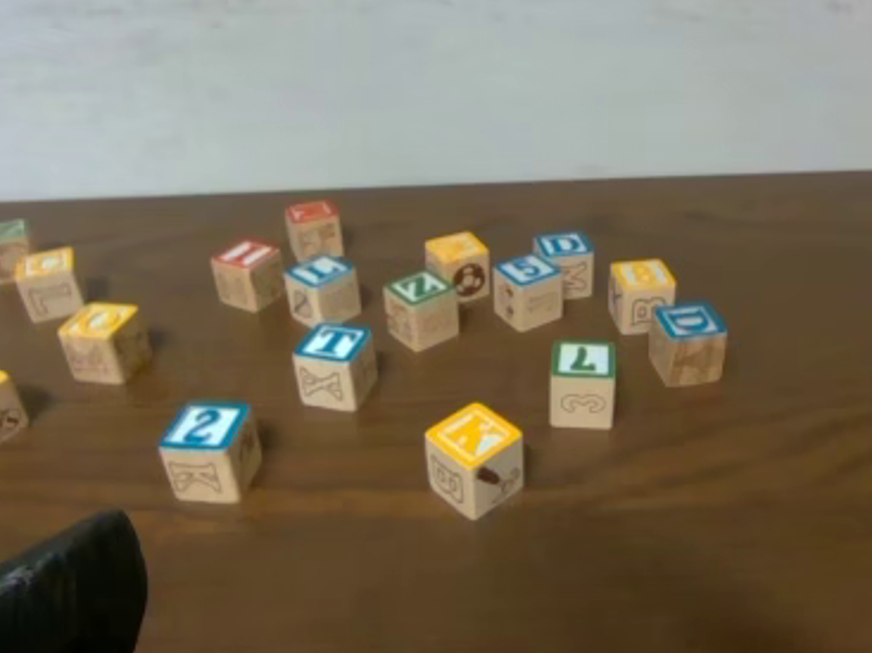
Two claims: the plain-sided cube at 212,449 is to the left of the plain yellow-faced cube at 476,438, or the plain-sided cube at 212,449 is to the right of the plain yellow-faced cube at 476,438, from the camera's view. Which direction appears in the false claim: left or right? right
If the robot grabbed the plain-sided cube at 212,449 when it meant to grab the plain yellow-faced cube at 476,438, did it err to the left or right? left
